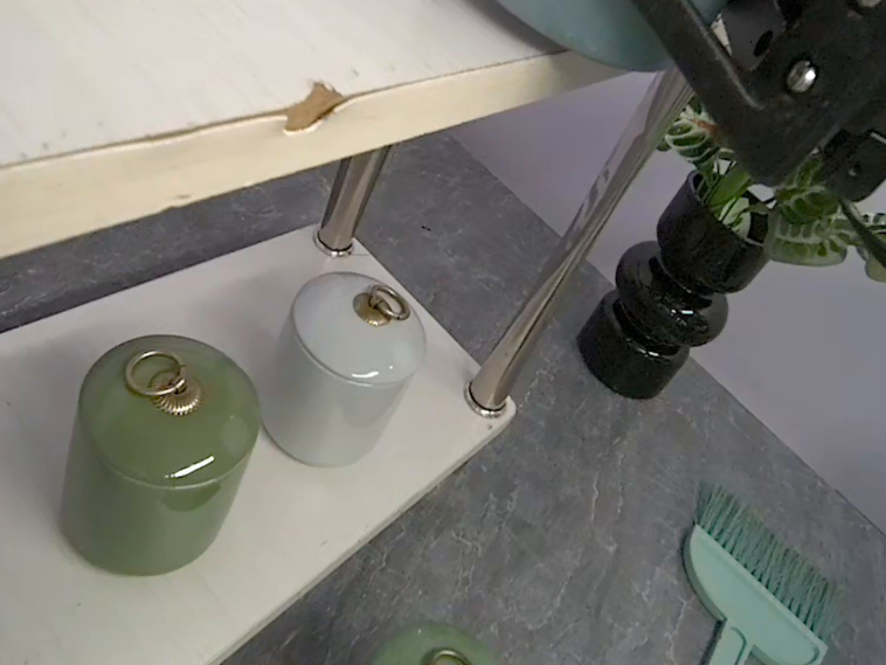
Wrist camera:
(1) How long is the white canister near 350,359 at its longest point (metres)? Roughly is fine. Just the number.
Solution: 0.10
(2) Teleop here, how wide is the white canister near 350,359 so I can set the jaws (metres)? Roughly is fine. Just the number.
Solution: 0.07
